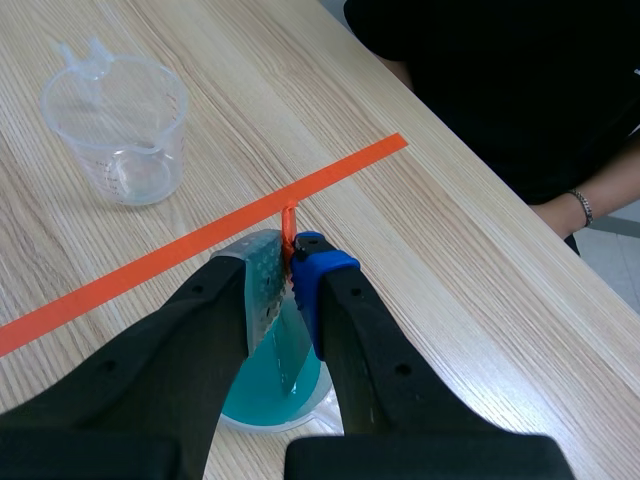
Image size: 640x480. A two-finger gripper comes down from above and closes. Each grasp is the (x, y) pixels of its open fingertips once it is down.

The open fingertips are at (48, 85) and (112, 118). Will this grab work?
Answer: Yes

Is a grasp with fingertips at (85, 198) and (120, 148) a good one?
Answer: Yes

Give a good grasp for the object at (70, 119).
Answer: [[149, 146], [203, 163]]

